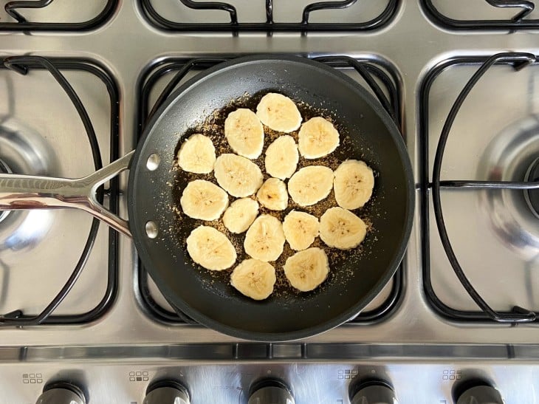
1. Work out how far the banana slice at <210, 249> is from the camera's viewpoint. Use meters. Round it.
0.59 metres
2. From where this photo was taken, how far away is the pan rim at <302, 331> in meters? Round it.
0.53 metres
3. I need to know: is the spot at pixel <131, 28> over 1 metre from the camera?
no
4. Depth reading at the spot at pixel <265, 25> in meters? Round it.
0.57 metres
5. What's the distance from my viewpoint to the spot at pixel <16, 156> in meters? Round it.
0.58 metres
